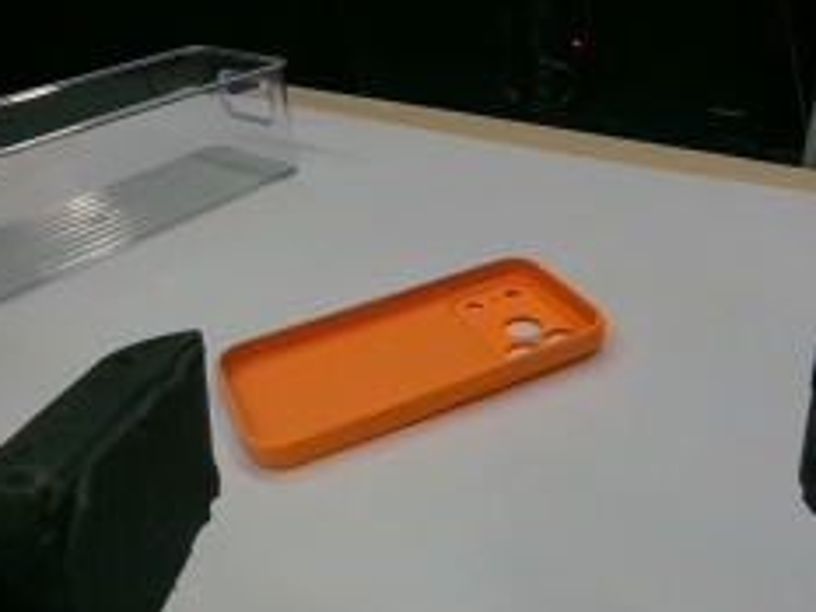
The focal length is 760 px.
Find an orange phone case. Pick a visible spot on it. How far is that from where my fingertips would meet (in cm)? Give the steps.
Where the fingertips would meet: pixel (499, 382), depth ≈ 11.2 cm
Orange phone case: pixel (411, 358), depth ≈ 31.9 cm
Forward = object depth − fingertip depth = 31.9 − 11.2 = 20.7 cm
Right of the fingertips ≈ -2.0 cm
Down from the fingertips ≈ 0.5 cm
Total distance = √(forward² + right² + down²) = √(20.7² + (-2.0)² + 0.5²) = 20.8 cm
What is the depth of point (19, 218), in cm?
38.5
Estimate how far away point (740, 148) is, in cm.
190.2
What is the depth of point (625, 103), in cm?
202.6
